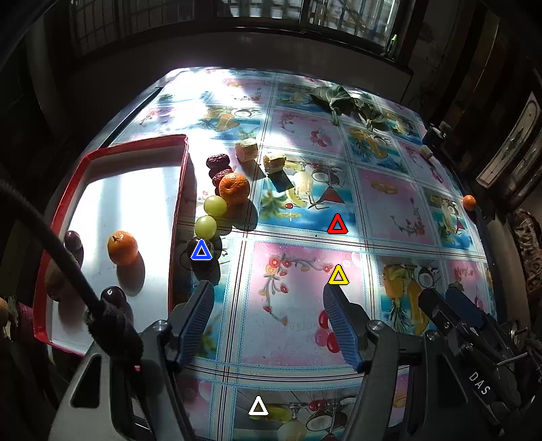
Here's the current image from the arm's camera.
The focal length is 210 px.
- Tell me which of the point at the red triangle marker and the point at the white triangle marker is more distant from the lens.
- The point at the red triangle marker is deeper.
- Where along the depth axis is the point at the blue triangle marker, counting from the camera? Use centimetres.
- Roughly 19.0 cm.
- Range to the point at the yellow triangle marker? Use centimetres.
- I'd estimate 21.5 cm.
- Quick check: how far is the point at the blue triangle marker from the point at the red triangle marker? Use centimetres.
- Around 16.3 cm, point to point.
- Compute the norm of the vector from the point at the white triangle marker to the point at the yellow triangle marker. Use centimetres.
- Around 15.8 cm, point to point.
